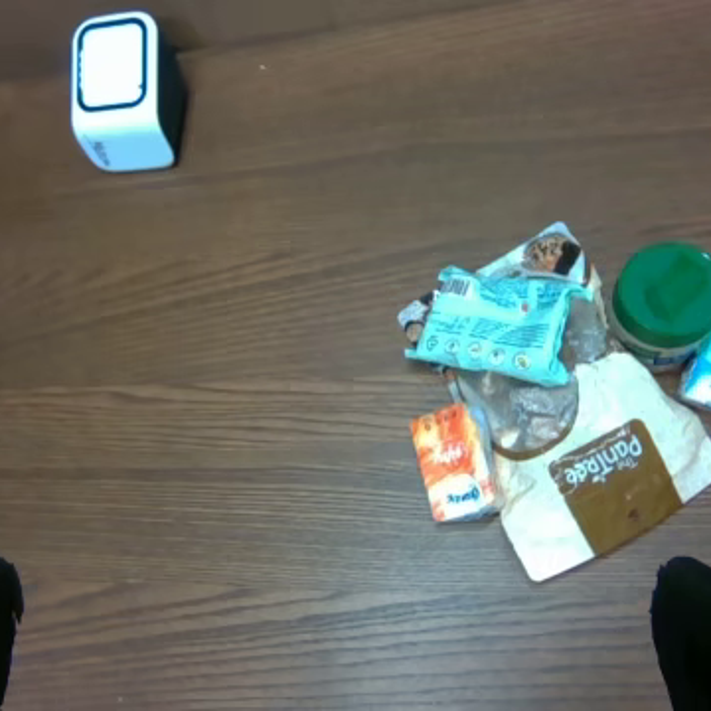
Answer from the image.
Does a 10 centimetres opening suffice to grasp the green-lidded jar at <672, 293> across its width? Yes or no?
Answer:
yes
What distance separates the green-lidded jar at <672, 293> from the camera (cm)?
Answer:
approximately 39.9 centimetres
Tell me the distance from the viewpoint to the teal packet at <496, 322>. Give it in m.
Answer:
approximately 0.453 metres
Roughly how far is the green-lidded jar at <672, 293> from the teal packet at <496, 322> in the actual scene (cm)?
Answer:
approximately 11.3 centimetres
